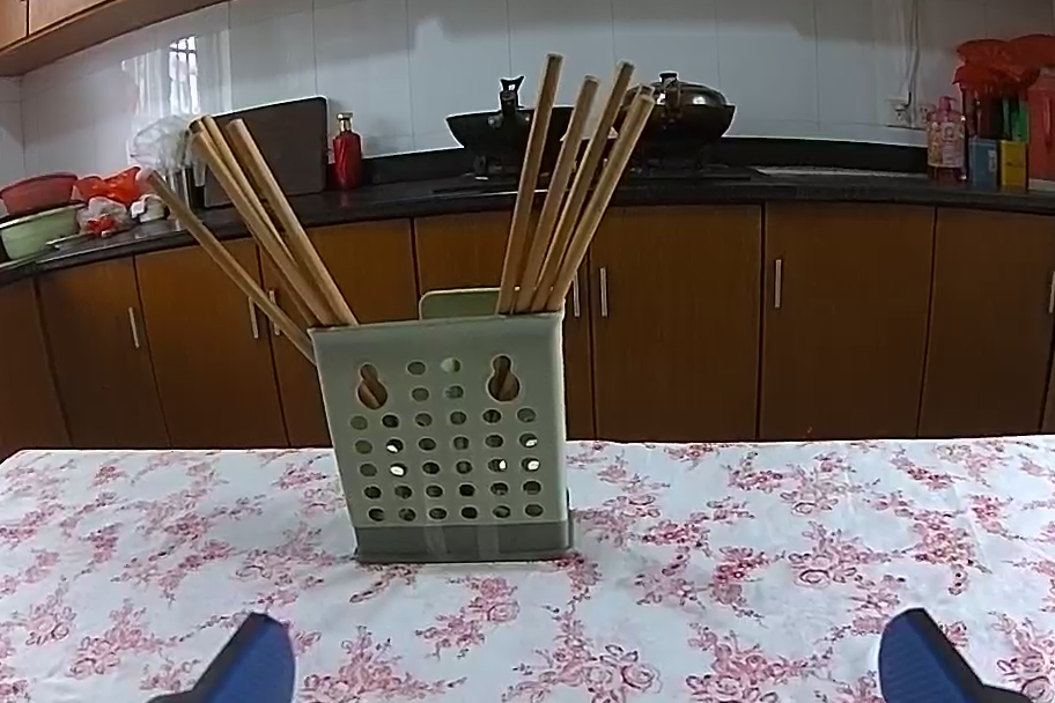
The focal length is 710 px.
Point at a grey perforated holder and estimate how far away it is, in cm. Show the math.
Pixel: (452, 471)
Edges: (435, 293), (447, 561)
Apparent size = sqrt((447 - 435)**2 + (561 - 293)**2) = 268 px
Actual size ~ 15.2 cm
Distance = focal length * actual size / apparent size = 710 * 15.2 / 268 = 40.3 cm
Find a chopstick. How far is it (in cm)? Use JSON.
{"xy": [292, 331], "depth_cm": 35.0}
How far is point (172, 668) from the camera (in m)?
0.295
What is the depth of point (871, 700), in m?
0.272
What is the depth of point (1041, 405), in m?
1.559
